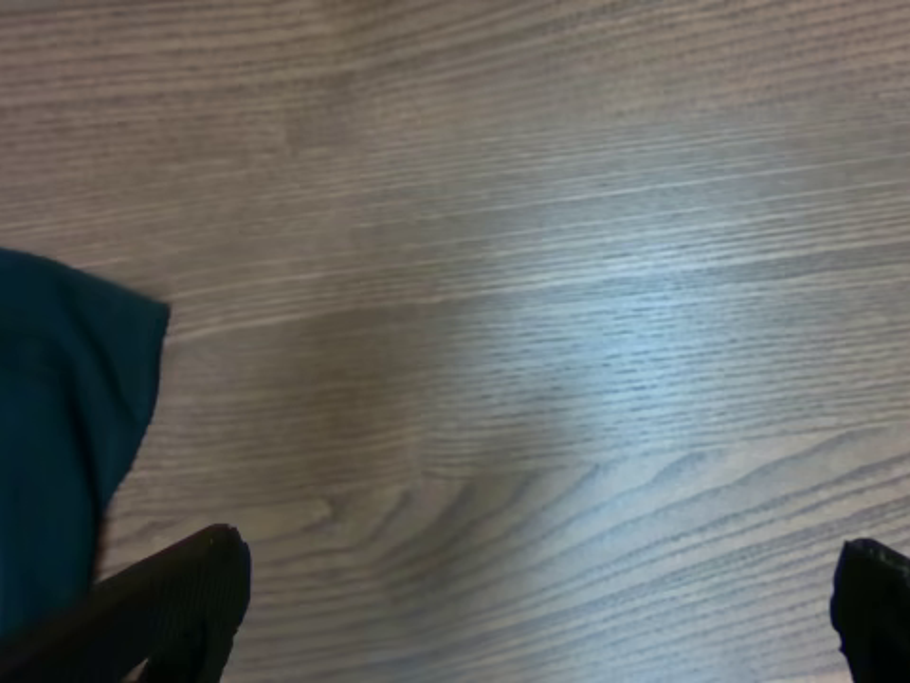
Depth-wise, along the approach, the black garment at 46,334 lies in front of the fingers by 18.5 centimeters.
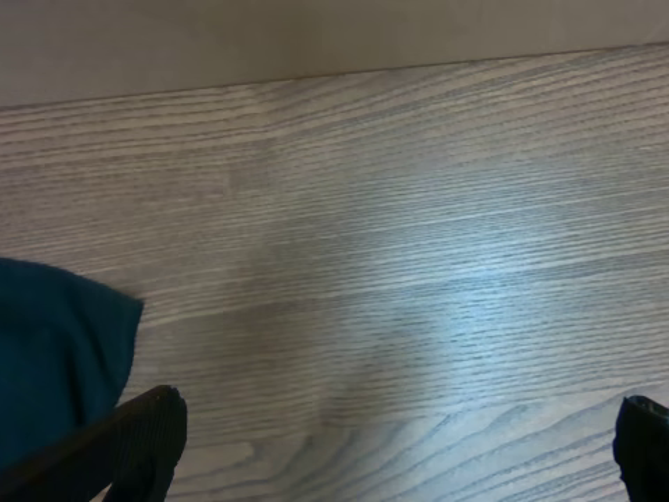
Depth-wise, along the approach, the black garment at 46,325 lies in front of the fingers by 17.0 centimeters.
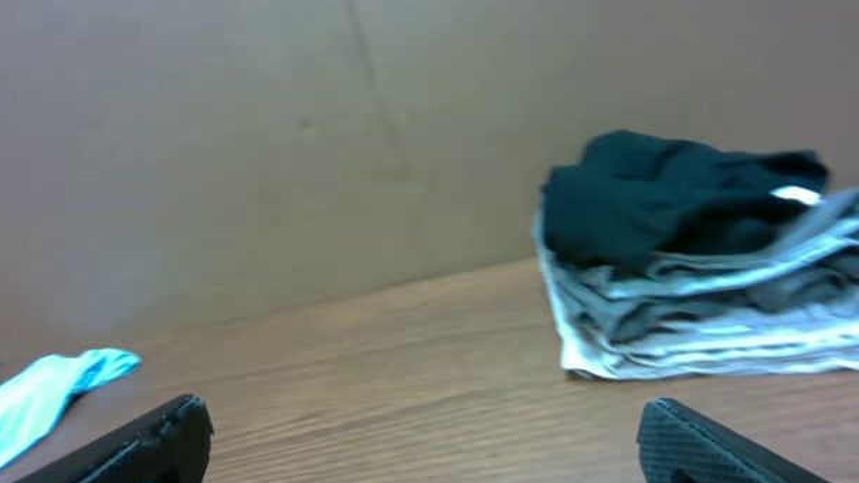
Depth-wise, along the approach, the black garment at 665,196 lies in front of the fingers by 27.0 centimeters.
